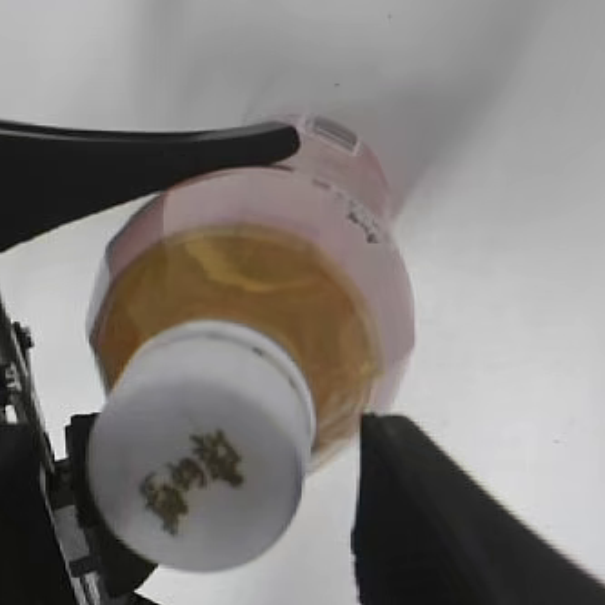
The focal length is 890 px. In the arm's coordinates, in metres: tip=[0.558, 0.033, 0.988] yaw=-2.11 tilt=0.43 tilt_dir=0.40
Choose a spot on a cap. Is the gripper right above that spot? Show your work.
Cap: pixel (202, 460)
Going straight down, the gripper lands at: (216, 466)
Error right in the image ≈ -0.002 m
Error up in the image ≈ 0.001 m
Image right, in the arm's axes = (cos(yaw), sin(yaw)) = (cos(-2.11), sin(-2.11)) = (-0.513, -0.858)
Image up, in the arm's axes = (-sin(yaw), cos(yaw)) = (0.858, -0.513)
Move = error right × image right + error up × image up = -0.002 × (-0.513, -0.858) + 0.001 × (0.858, -0.513) = (0.002, 0.001) m
Target = tip + move = (0.558, 0.033) + (0.002, 0.001) = (0.560, 0.034) m
Distance to move = √(0.002² + 0.001²) = 0.002 m
Lined up (within 0.02 m)? 0.002 < 0.02, so yes
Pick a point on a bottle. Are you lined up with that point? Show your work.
Bottle: pixel (349, 258)
Going straight down, the gripper lands at: (216, 466)
Error right in the image ≈ 0.009 m
Error up in the image ≈ 0.024 m
Image right, in the arm's axes = (cos(yaw), sin(yaw)) = (cos(-2.11), sin(-2.11)) = (-0.513, -0.858)
Image up, in the arm's axes = (-sin(yaw), cos(yaw)) = (0.858, -0.513)
Move = error right × image right + error up × image up = 0.009 × (-0.513, -0.858) + 0.024 × (0.858, -0.513) = (0.016, -0.020) m
Target = tip + move = (0.558, 0.033) + (0.016, -0.020) = (0.574, 0.013) m
Distance to move = √(0.016² + (-0.020)²) = 0.026 m
Lined up (within 0.02 m)? 0.026 ≥ 0.02, so no
